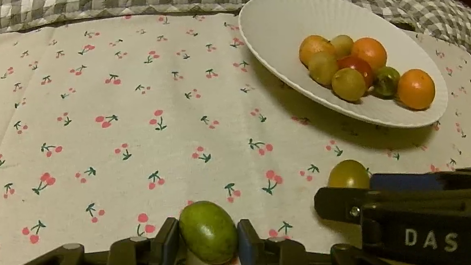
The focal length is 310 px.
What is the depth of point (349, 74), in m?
0.210
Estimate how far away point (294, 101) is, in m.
0.242
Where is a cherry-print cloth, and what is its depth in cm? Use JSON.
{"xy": [29, 143], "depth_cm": 20.1}
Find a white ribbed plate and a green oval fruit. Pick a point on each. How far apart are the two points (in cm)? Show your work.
White ribbed plate: pixel (277, 20), depth ≈ 27.9 cm
Green oval fruit: pixel (208, 232), depth ≈ 14.1 cm
Difference in the image plane ≈ 18.4 cm
Depth difference = 27.9 − 14.1 = 13.8 cm
Straight-line distance = √(difference in the image plane² + depth difference²) = √(18.4² + 13.8²) = 23.0 cm
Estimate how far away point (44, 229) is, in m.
0.163
